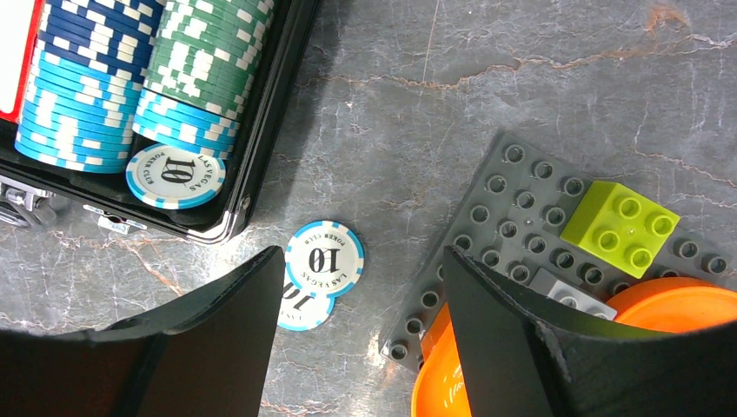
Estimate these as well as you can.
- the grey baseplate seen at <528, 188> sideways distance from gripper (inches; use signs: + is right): 3
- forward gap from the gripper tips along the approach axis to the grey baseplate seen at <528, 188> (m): 0.04
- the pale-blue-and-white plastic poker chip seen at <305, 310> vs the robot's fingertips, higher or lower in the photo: lower
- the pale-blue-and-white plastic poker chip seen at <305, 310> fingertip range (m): 0.07
